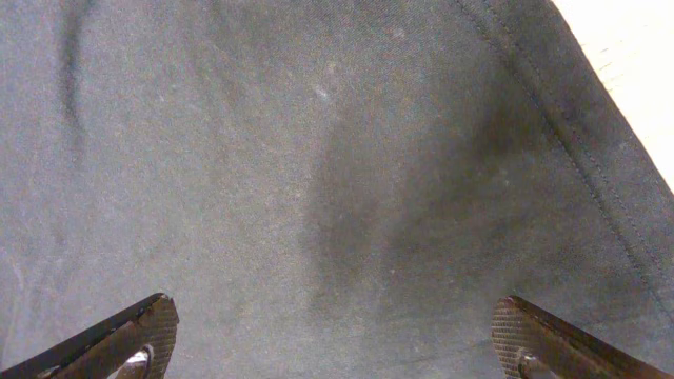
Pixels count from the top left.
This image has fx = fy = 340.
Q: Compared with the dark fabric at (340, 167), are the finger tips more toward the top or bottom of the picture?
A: Bottom.
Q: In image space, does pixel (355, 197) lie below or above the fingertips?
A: Above.
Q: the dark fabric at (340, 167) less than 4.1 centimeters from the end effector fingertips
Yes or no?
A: No.
